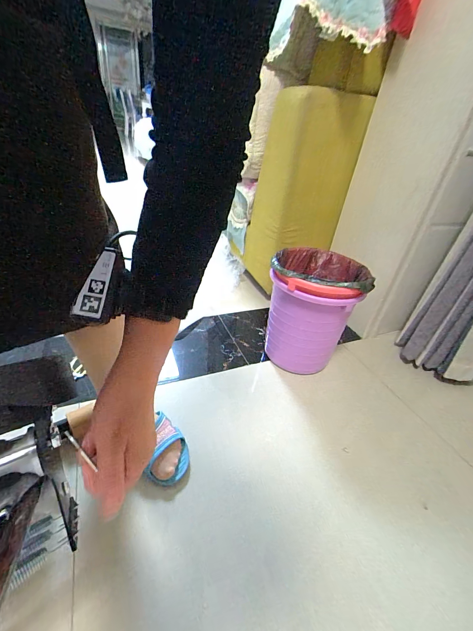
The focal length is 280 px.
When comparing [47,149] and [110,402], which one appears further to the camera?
[47,149]

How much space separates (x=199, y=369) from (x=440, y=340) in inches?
27.80

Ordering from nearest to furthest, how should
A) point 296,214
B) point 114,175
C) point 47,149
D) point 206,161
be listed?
point 206,161 → point 47,149 → point 114,175 → point 296,214

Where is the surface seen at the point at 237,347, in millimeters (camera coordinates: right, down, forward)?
(2, 101, 882)

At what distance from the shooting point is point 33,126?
316 millimetres

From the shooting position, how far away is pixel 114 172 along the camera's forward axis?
37.7cm

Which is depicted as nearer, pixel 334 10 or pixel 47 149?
pixel 47 149

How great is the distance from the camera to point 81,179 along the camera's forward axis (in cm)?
35.8

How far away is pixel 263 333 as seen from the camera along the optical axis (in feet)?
3.103

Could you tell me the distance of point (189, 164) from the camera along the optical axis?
0.263 m

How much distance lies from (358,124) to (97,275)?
912 mm

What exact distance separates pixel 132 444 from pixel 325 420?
3.059 feet

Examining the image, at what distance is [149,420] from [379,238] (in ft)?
2.852

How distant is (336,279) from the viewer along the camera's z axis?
78.9 cm

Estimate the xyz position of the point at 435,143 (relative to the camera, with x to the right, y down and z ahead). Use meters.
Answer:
(0.497, -0.428, 0.707)

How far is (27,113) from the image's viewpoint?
1.016ft

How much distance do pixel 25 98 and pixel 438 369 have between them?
1.076m

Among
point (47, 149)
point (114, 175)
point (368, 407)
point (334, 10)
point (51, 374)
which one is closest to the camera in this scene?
point (51, 374)

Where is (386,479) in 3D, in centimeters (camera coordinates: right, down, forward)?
(41.5, 45.5, 78.5)

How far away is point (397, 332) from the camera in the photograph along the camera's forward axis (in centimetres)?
96.8

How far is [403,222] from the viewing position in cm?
79.8

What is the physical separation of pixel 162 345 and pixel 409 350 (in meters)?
0.845

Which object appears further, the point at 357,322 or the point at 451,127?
the point at 357,322
